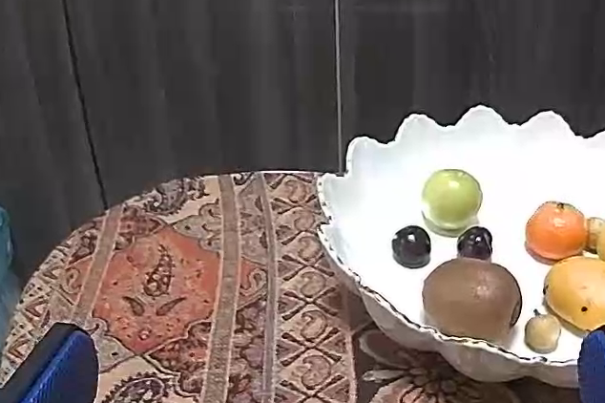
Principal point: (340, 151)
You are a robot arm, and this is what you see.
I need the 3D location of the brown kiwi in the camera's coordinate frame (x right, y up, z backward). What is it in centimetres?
(7.7, -7.8, -32.7)

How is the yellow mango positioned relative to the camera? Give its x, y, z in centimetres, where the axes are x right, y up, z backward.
(16.1, -8.5, -33.5)

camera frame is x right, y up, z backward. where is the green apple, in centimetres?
(8.4, -2.9, -43.4)

